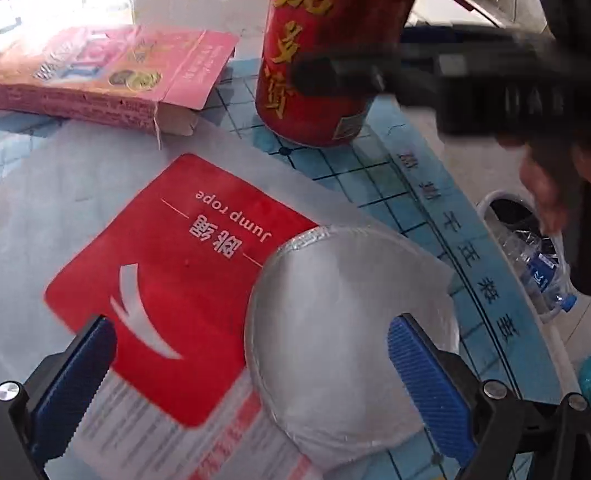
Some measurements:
The distance between the lens and the point at x=326, y=258 is 136 mm.
Comparing the point at x=367, y=199 and the point at x=467, y=395, the more distant object is the point at x=367, y=199.
The point at x=5, y=73 sits 131 mm from the camera.
The Euclidean distance from the point at x=467, y=395 to the point at x=147, y=306 measures 106 mm.
The direct distance between the point at x=175, y=184 and the point at x=194, y=257 works out to 36 mm.
